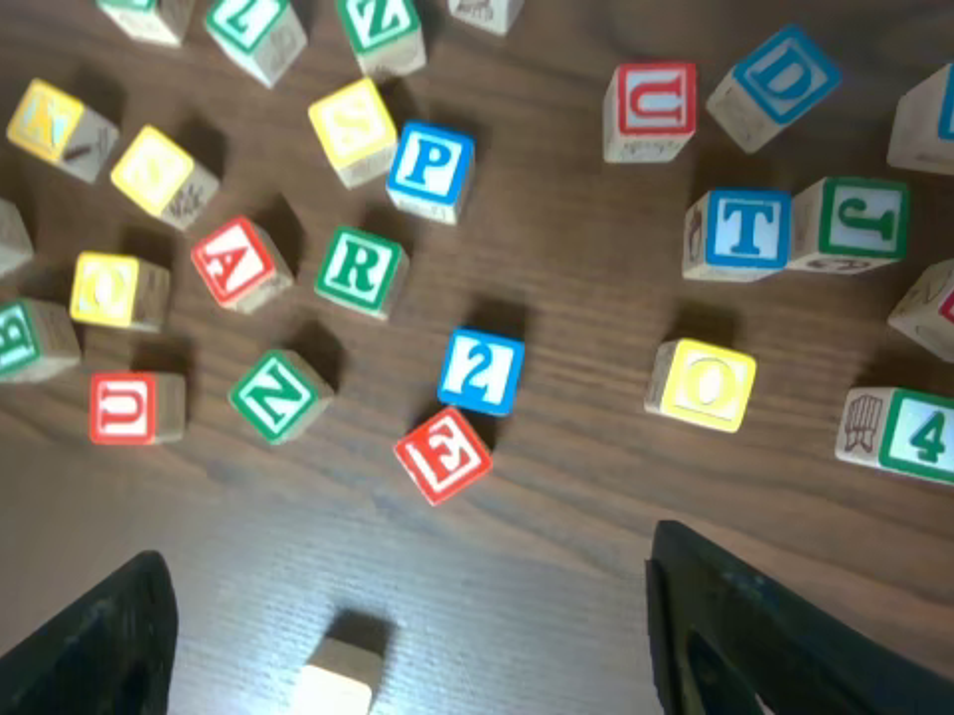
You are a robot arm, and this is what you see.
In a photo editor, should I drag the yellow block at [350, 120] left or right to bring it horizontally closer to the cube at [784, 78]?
right
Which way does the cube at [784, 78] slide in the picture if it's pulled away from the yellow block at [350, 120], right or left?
right
